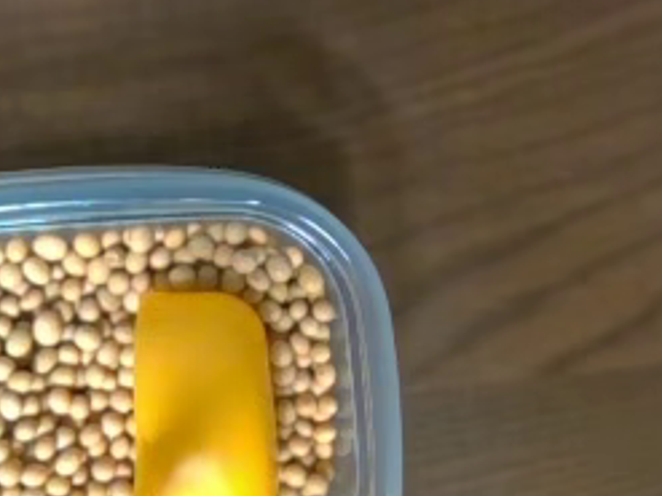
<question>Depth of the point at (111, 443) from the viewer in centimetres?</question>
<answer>22</answer>
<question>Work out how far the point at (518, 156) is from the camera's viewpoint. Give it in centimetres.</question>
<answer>31</answer>
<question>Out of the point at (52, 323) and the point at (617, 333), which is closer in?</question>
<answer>point at (52, 323)</answer>
